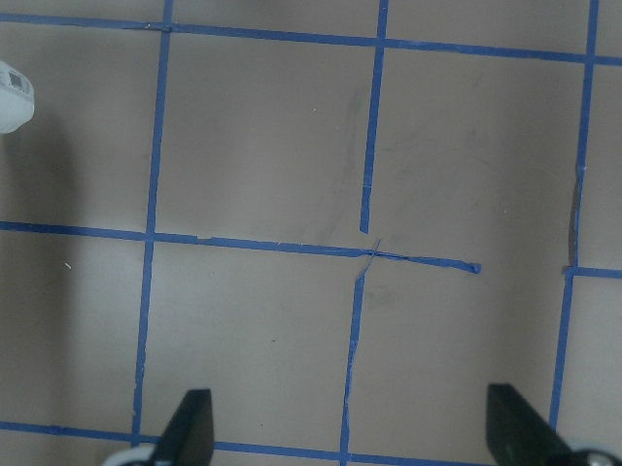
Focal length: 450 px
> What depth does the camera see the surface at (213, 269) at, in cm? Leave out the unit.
51.8
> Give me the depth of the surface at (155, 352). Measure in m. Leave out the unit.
0.523
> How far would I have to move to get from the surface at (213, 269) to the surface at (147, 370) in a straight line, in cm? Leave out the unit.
14.1
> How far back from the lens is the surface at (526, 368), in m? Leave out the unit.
0.516
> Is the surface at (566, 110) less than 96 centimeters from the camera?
Yes
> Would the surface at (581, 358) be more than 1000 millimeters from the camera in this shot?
No
